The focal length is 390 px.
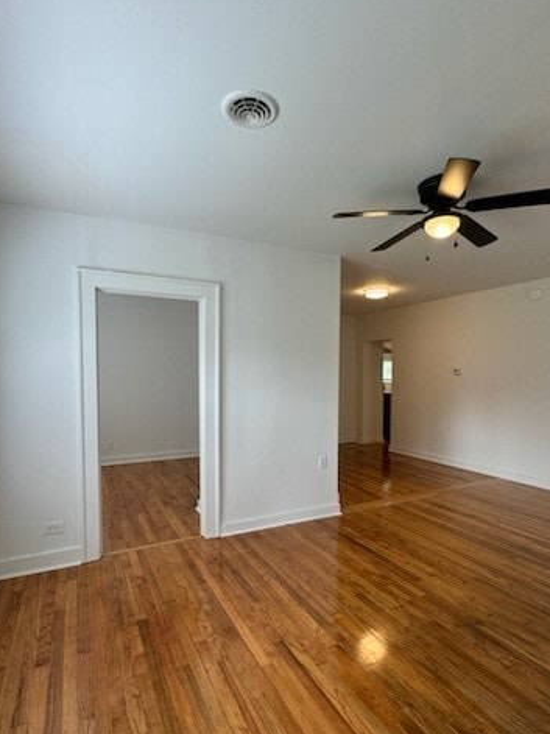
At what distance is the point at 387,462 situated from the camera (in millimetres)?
6116

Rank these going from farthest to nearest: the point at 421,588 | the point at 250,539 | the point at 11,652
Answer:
the point at 250,539
the point at 421,588
the point at 11,652

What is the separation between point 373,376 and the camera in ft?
25.2

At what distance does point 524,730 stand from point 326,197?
2900 millimetres

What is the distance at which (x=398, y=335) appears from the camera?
688cm

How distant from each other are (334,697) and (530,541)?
8.17 ft

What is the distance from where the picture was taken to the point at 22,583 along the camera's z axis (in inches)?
103

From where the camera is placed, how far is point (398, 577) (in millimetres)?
2609

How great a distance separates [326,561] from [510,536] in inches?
68.4

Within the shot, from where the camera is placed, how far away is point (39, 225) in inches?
114

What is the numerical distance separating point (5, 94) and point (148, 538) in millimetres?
3062

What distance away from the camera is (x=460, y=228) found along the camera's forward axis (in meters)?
2.36

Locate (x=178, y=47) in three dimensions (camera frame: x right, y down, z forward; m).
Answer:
(-0.34, -1.13, 1.46)

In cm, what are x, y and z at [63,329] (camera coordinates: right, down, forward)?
(-154, -26, 291)

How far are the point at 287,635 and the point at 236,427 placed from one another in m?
1.75

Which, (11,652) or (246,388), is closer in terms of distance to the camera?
(11,652)

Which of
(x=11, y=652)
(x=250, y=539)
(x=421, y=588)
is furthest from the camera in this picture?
(x=250, y=539)

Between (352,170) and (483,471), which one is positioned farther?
(483,471)

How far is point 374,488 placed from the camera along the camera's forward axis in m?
4.73

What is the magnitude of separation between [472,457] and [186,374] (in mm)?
4691

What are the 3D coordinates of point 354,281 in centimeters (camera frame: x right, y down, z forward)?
(102, -106, 494)

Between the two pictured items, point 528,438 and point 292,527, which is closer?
point 292,527

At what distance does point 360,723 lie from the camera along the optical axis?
1.46 meters
